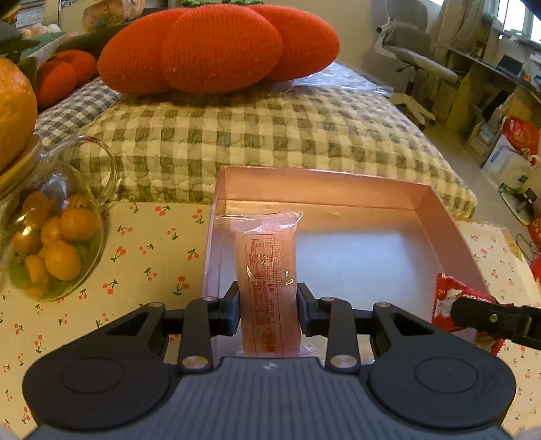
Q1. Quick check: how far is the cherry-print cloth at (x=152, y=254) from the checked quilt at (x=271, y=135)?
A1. 17.2 centimetres

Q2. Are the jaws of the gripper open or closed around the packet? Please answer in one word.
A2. Closed

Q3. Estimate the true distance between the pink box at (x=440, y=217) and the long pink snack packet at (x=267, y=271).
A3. 23.3 centimetres

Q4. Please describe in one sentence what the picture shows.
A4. A black gripper holds a slender pink and orange packet above an open, pale-lined box on a patterned tablecloth.

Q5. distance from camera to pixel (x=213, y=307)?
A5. 10.0 centimetres

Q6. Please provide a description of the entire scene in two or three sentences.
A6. A black two-jawed gripper holds an upright pink and orange packet in front of an open box with a pale interior, and a red package is visible at the right side of the box. The box rests on a cream cloth with a small red print, beside a clear glass vessel containing orange fruit. Behind it are a yellowish checked fabric and large orange-red rounded objects, with an office-style chair and assorted items farther back.

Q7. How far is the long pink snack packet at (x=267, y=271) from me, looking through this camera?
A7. 13.2 centimetres

